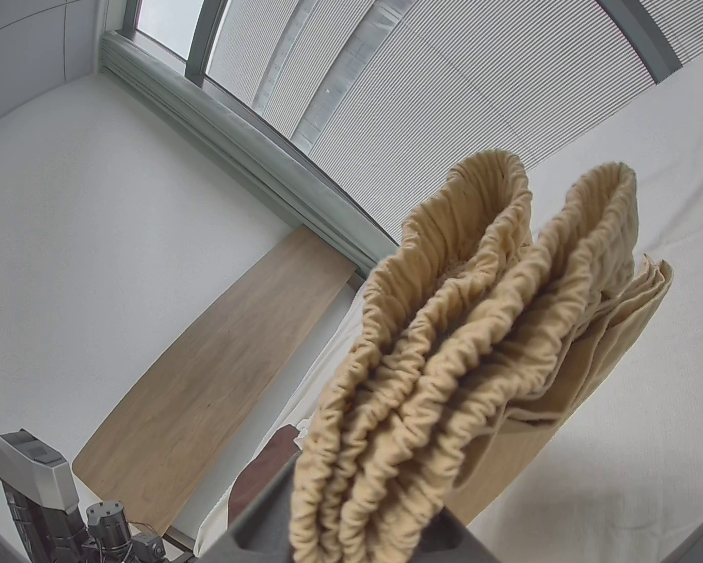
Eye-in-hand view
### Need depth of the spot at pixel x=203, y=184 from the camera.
Depth: 1298 millimetres.

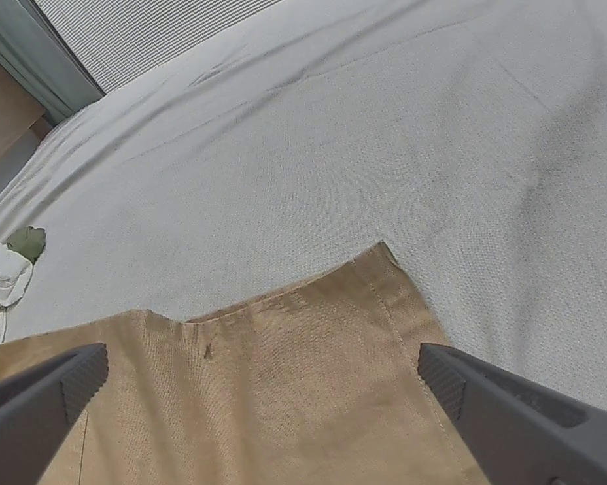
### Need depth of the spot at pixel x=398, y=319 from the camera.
Depth: 174 millimetres.

